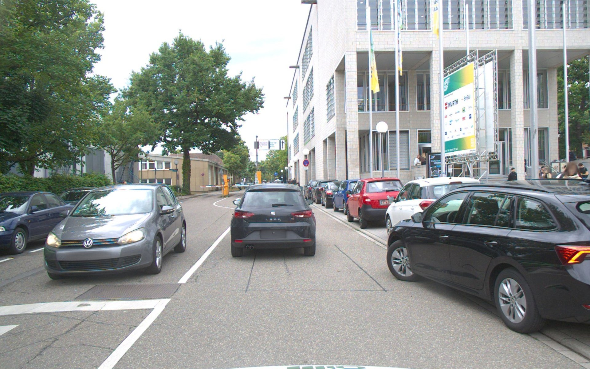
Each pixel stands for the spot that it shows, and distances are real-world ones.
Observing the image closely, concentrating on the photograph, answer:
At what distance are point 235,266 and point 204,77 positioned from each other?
47907 millimetres

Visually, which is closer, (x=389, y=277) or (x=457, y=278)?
(x=457, y=278)

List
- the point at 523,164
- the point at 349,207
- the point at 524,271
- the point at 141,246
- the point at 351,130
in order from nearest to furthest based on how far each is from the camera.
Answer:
1. the point at 524,271
2. the point at 141,246
3. the point at 349,207
4. the point at 351,130
5. the point at 523,164

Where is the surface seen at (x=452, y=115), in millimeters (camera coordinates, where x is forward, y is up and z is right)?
(19195, 2450, 5888)

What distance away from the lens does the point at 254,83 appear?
213 feet

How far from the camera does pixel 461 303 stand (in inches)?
244

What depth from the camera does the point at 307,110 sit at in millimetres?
60901

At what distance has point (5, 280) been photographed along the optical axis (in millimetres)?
7859

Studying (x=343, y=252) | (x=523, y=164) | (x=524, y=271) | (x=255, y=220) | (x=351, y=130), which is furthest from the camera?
(x=523, y=164)

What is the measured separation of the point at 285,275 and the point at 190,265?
2.03 m

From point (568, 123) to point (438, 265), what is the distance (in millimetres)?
24290

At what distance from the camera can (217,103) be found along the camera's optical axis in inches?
2120

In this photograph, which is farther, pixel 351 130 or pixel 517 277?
pixel 351 130

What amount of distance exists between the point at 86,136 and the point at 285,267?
1763 centimetres

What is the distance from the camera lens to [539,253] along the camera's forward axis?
16.0 ft

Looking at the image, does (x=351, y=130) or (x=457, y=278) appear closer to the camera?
(x=457, y=278)

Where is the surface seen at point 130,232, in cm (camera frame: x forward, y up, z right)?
(783, -77, -267)

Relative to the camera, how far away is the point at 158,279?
7522mm

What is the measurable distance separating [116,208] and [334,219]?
10.5 m

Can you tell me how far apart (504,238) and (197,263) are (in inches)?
218

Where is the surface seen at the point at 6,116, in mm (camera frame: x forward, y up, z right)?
(17857, 2218, -10549)

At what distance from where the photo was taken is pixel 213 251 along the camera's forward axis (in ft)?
34.5

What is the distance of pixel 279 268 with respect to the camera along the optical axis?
8.47 metres
